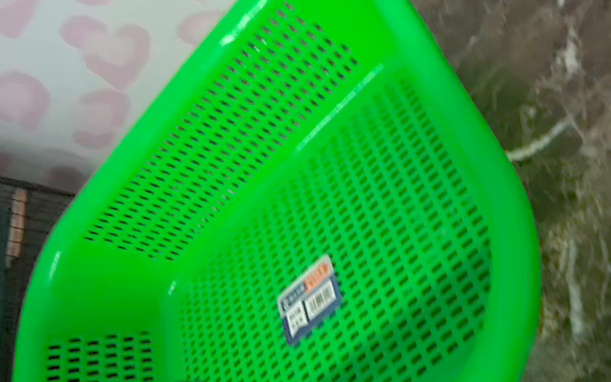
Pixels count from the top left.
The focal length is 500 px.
distance the spot at (542, 335) and the spot at (339, 329)
(Unit: centimeters) roughly 13.3 cm
Depth reading at the spot at (414, 47)? (Unit: centimeters) Close to 21.0 cm.
The spot at (542, 335) and the spot at (367, 180): how much farther off is the second one? (Unit: centimeters) Something like 10.2 cm.
Please give distance of the spot at (367, 180) from the spot at (218, 74). (Unit: centimeters) Just about 11.8 cm.
